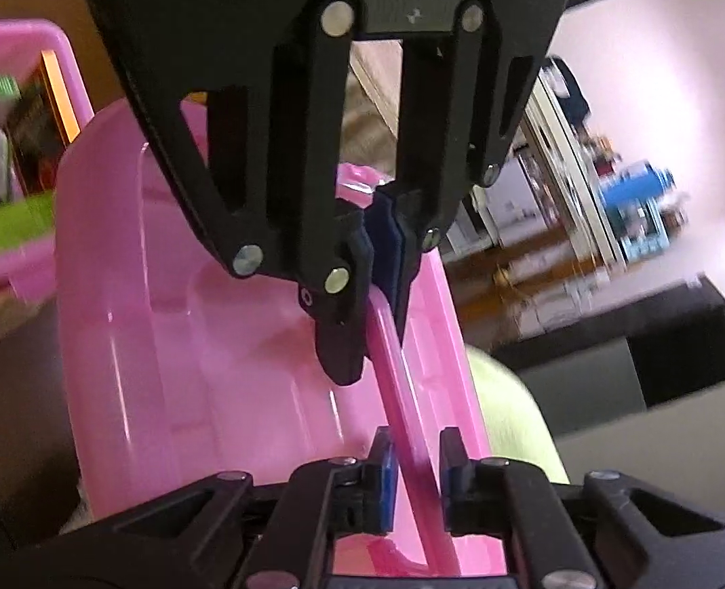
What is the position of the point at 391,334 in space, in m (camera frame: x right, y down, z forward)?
(0.008, 0.011, 0.138)

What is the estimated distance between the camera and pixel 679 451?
1512mm

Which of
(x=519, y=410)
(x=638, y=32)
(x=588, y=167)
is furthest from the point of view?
(x=638, y=32)

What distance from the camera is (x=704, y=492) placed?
1520mm

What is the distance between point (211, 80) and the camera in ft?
0.245

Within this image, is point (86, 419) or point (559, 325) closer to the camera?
point (86, 419)

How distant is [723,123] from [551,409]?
94.90 inches

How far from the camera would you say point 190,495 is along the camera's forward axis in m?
0.086

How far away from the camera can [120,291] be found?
112 millimetres

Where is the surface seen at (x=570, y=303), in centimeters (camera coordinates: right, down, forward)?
(79.7, 2.9, 182.7)

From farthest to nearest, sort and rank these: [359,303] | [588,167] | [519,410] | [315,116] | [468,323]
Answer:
[468,323], [588,167], [519,410], [359,303], [315,116]

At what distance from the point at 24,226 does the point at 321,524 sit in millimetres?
427

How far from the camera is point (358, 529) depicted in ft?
0.329

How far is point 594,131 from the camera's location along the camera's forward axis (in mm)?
2833

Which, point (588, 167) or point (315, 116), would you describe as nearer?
point (315, 116)

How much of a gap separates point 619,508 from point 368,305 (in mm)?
84

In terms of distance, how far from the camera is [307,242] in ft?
0.346

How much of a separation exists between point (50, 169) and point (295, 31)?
0.441 metres

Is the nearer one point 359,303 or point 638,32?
point 359,303

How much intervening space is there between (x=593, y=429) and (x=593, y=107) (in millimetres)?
2153

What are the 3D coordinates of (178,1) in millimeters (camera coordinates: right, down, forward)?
(-28, -43, 62)

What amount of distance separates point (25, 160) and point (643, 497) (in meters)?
0.546

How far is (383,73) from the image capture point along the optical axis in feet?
3.121
